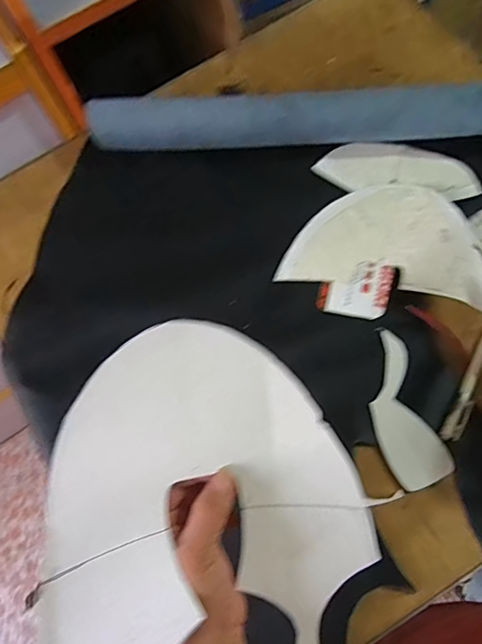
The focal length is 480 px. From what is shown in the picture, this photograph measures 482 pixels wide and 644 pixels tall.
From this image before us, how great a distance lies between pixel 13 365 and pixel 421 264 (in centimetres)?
40.4

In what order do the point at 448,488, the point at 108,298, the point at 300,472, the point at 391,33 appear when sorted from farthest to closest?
1. the point at 391,33
2. the point at 108,298
3. the point at 448,488
4. the point at 300,472

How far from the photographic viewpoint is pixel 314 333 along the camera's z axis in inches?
17.80

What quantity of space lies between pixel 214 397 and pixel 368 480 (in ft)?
0.56

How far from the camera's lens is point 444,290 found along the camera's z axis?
416 mm

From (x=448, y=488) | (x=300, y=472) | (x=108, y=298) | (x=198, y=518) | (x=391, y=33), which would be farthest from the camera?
(x=391, y=33)

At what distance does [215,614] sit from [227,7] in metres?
0.64

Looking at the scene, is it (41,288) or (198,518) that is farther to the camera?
(41,288)

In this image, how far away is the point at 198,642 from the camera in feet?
0.81

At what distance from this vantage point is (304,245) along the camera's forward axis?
48.7cm

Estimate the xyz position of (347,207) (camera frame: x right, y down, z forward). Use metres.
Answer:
(0.108, -0.112, 0.496)

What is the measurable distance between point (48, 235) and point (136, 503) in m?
0.37

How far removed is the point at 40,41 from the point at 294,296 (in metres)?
0.37

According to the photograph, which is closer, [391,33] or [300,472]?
[300,472]

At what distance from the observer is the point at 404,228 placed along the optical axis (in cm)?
47.3

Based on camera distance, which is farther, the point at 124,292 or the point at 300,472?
the point at 124,292

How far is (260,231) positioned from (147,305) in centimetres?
13.7

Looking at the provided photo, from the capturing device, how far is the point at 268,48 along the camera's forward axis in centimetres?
61.4

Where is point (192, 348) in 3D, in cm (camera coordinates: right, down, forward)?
(-2.9, 1.7, 29.0)

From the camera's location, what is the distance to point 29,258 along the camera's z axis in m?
0.54

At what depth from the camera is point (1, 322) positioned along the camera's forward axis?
50.9 cm

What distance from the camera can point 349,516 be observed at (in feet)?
0.97

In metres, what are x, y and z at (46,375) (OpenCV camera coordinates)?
(-0.188, 0.055, 0.475)
